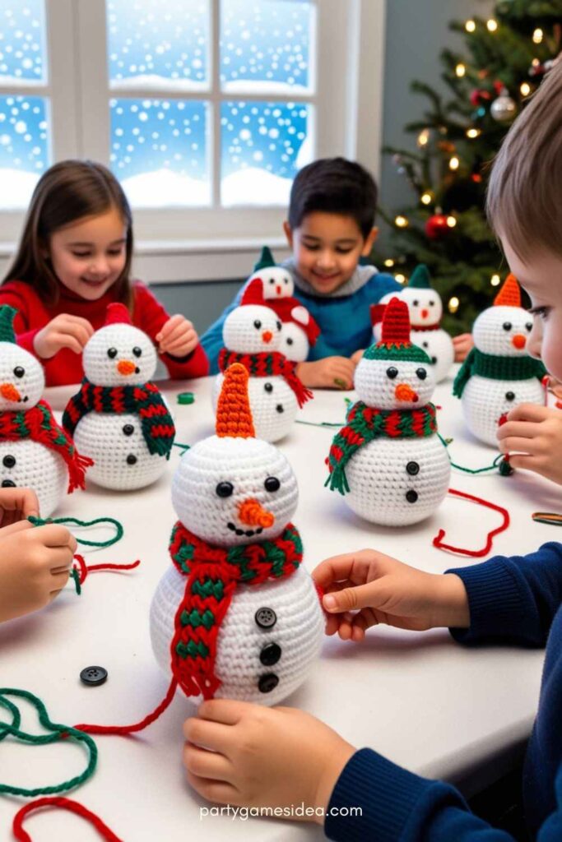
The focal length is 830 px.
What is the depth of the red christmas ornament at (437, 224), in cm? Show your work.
Edge pixels: (424, 228), (450, 228)
Physical span ≈ 7.1 cm
Span in the image = 450 - 424 = 26 px
Depth = focal length * physical span / span in the image = 830 * 7.1 / 26 = 226.7 cm
